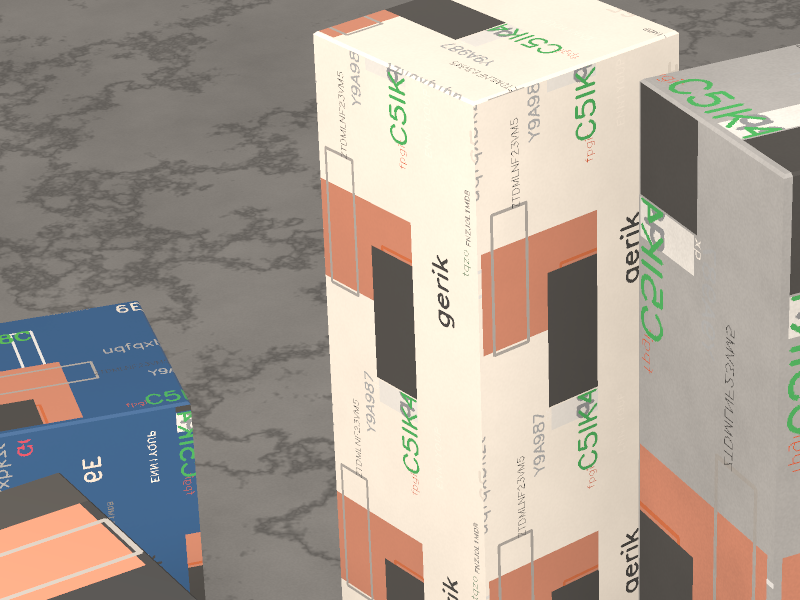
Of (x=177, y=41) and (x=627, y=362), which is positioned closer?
(x=627, y=362)

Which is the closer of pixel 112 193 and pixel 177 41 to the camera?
pixel 112 193

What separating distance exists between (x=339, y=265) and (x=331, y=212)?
16mm

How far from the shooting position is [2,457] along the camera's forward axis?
0.89 meters

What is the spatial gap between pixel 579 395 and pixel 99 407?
15.5 centimetres

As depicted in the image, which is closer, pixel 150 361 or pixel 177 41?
pixel 150 361

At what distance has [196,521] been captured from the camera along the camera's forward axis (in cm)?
91.6

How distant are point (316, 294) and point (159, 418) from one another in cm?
24.0

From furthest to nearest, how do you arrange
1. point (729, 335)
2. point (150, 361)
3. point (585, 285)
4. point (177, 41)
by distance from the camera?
1. point (177, 41)
2. point (150, 361)
3. point (585, 285)
4. point (729, 335)

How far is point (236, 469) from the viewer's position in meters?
1.01

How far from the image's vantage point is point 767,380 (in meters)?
0.74

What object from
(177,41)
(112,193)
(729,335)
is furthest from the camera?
(177,41)

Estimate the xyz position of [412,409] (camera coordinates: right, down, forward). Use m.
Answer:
(0.004, 0.031, 0.838)

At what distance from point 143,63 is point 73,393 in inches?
18.14

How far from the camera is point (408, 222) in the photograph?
31.91 inches

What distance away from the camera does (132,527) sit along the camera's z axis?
910 mm

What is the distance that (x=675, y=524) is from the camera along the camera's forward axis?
31.87 inches

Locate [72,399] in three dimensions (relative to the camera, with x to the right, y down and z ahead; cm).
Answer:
(-10.0, 3.0, 90.1)

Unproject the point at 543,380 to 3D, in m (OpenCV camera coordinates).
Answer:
(0.040, 0.022, 0.823)

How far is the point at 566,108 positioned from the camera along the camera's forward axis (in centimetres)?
79.2

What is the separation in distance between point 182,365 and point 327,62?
0.29 meters

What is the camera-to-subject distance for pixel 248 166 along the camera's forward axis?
4.064ft

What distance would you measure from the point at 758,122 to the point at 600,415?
0.13 meters
